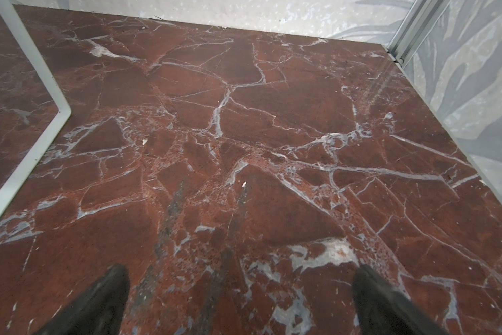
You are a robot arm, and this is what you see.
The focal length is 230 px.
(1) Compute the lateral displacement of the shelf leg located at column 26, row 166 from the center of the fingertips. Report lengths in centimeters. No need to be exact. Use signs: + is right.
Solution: -17
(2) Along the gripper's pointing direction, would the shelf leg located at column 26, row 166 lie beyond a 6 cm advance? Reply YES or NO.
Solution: YES.
